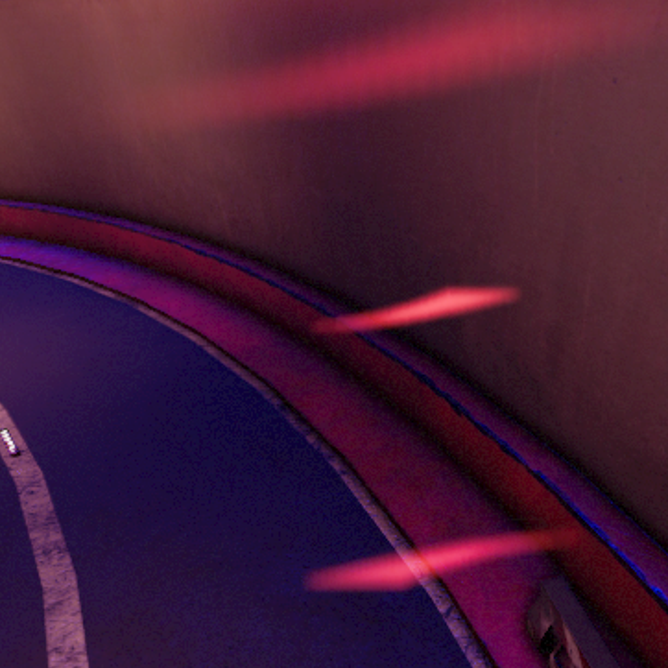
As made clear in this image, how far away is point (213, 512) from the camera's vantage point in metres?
10.4

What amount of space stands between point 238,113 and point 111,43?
576 cm

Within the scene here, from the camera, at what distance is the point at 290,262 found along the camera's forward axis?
52.0 feet

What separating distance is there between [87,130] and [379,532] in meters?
17.8

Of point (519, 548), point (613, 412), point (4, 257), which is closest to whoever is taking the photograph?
point (613, 412)

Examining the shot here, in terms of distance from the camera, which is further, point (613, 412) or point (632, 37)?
point (613, 412)

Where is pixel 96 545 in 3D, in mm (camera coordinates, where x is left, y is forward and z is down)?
(3821, 10045, 3538)

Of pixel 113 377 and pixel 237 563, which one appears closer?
pixel 237 563

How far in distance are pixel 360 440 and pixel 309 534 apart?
2442mm

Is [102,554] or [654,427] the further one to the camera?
[102,554]

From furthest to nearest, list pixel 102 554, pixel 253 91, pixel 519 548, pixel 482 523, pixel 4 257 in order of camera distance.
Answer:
1. pixel 4 257
2. pixel 253 91
3. pixel 102 554
4. pixel 482 523
5. pixel 519 548

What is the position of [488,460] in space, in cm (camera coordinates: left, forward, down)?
(-255, 926, 210)

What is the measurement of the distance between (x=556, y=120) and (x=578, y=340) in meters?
2.63

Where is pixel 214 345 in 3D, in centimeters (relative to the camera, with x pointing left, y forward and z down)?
(295, 1608, 44)

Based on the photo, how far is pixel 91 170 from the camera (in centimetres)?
2261

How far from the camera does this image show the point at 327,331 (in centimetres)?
1416

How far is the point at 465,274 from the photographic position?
31.4 ft

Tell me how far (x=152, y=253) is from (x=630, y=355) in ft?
57.2

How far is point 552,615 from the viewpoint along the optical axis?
6.55 m

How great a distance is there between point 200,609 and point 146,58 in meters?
14.8

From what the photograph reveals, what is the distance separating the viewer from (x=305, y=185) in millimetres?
13944

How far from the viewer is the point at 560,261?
739 cm

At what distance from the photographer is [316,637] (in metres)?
7.74
